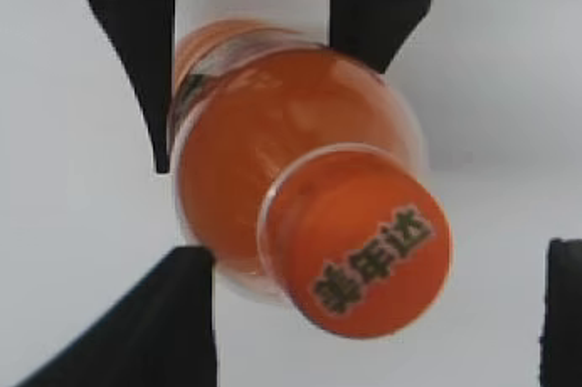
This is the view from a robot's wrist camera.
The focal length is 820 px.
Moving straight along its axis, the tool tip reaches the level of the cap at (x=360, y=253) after 1.8 cm.
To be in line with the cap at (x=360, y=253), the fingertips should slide 0.4 cm left.
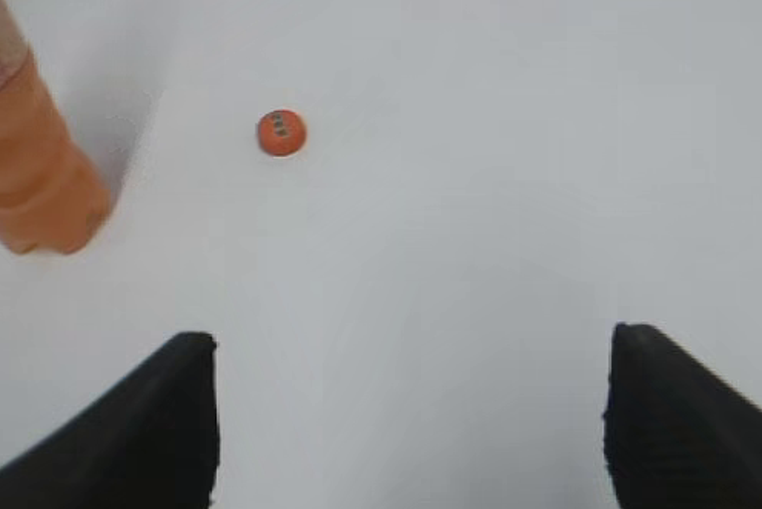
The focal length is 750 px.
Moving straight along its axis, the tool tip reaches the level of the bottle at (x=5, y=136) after 25.4 cm.
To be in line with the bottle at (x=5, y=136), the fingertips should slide 19.2 cm left.
